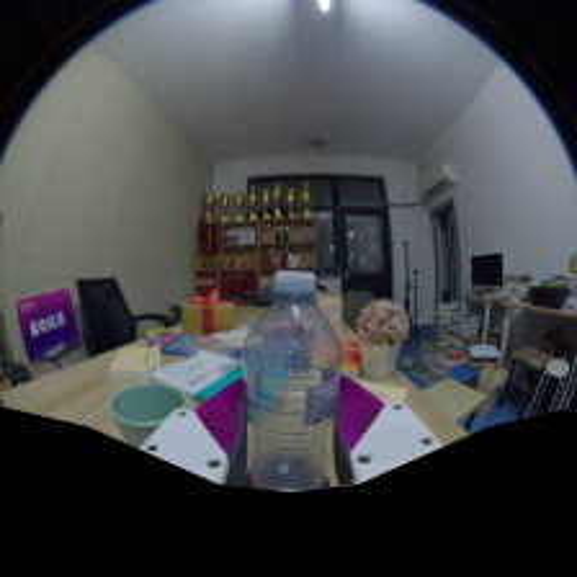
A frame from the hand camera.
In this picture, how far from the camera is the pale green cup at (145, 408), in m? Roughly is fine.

0.18

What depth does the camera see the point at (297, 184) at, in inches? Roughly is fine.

136

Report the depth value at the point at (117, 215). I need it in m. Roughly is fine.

1.49

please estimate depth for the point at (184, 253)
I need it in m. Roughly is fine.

2.89

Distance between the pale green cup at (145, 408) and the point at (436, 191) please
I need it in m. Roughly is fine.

4.10

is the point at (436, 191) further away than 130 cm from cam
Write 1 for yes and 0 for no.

1

